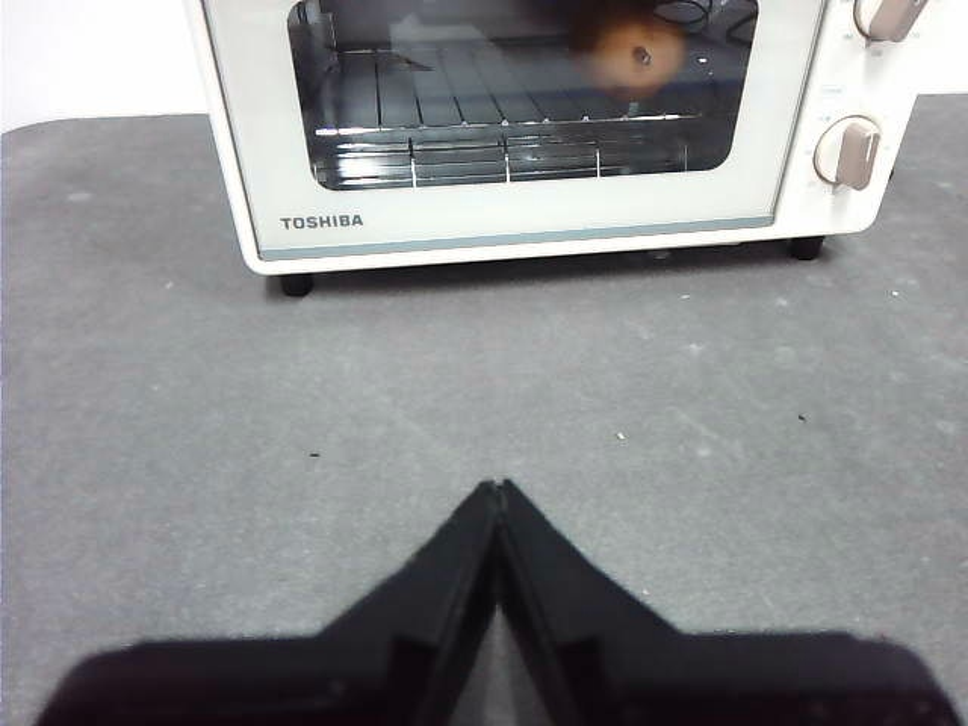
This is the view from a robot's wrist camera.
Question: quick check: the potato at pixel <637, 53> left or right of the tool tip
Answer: right

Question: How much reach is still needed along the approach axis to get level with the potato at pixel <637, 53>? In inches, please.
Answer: 10.4 inches

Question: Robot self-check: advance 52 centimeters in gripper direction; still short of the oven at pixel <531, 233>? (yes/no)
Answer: no

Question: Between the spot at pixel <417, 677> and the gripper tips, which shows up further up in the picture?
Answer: the gripper tips

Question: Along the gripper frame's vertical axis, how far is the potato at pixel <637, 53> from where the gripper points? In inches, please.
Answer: up: 3.7 inches

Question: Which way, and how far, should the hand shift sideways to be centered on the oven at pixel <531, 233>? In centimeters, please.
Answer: right: 1.9 centimeters

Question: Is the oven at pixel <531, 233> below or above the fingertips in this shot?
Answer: above

